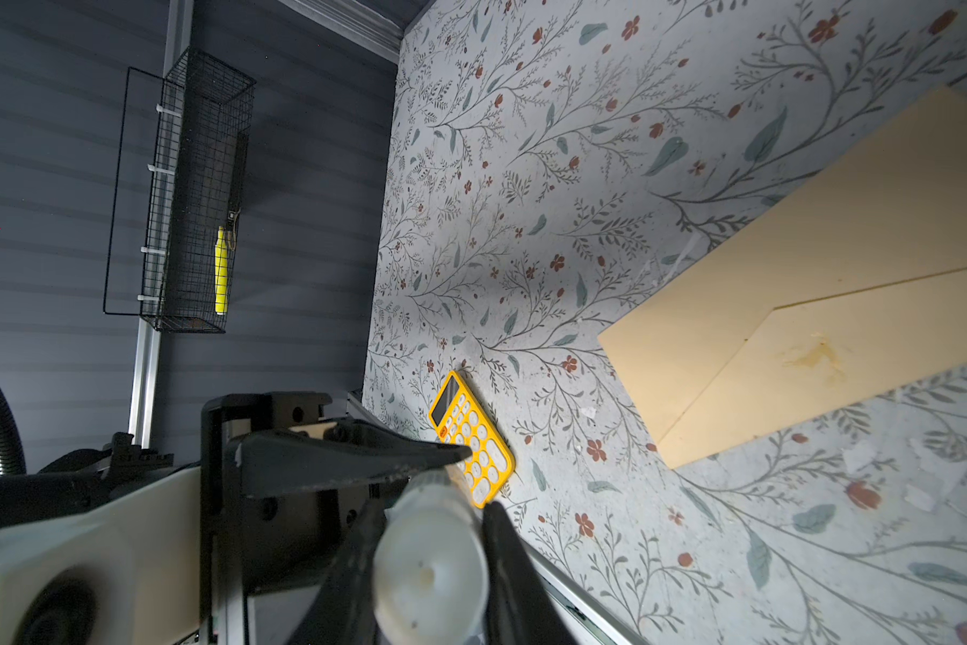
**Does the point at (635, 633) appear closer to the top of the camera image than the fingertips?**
no

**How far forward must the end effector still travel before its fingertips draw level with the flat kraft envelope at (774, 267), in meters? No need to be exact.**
0.15 meters

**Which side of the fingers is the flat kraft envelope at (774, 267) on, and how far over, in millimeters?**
right by 215 millimeters

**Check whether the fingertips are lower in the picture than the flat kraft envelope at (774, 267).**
yes

